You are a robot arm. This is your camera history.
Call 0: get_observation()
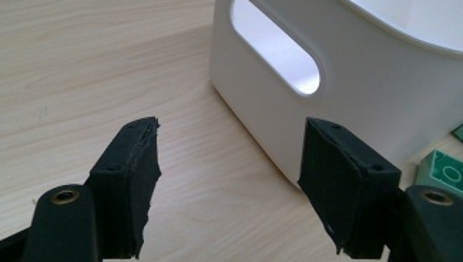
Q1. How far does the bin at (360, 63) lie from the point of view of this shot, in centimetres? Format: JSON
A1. {"estimate_cm": 14.2}

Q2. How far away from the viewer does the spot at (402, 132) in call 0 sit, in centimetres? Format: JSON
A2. {"estimate_cm": 16.5}

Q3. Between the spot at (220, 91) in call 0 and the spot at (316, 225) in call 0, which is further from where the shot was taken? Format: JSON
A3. {"estimate": "spot at (220, 91) in call 0"}

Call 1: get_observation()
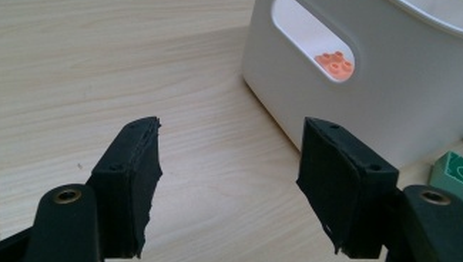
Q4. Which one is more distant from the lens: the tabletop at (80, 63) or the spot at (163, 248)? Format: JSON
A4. {"estimate": "tabletop at (80, 63)"}

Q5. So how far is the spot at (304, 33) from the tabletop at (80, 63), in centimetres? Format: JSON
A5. {"estimate_cm": 23.9}

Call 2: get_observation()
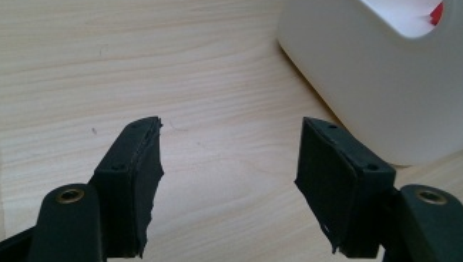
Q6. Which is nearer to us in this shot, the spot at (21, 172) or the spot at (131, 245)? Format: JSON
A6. {"estimate": "spot at (131, 245)"}

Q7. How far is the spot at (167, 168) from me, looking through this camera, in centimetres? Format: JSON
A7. {"estimate_cm": 19.3}

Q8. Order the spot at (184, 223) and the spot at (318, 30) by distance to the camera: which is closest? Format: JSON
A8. {"estimate": "spot at (184, 223)"}

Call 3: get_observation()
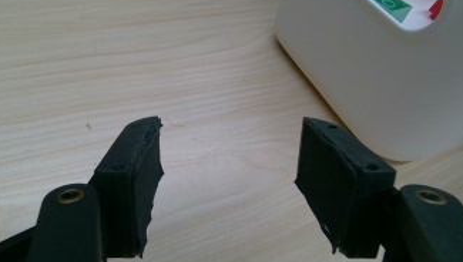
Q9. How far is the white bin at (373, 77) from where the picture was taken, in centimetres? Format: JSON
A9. {"estimate_cm": 19.3}

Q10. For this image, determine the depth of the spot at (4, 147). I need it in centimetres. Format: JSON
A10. {"estimate_cm": 17.4}

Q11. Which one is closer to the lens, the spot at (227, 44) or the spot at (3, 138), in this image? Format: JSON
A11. {"estimate": "spot at (3, 138)"}

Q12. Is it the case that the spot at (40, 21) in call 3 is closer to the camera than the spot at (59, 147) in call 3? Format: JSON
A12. {"estimate": false}

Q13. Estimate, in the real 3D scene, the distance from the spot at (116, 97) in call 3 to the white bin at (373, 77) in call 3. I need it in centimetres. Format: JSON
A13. {"estimate_cm": 16.8}

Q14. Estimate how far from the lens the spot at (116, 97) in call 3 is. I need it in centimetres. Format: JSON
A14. {"estimate_cm": 21.3}

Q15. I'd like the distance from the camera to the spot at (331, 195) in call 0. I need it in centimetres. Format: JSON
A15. {"estimate_cm": 8.9}

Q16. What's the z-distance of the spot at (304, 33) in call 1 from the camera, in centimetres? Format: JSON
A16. {"estimate_cm": 34.6}

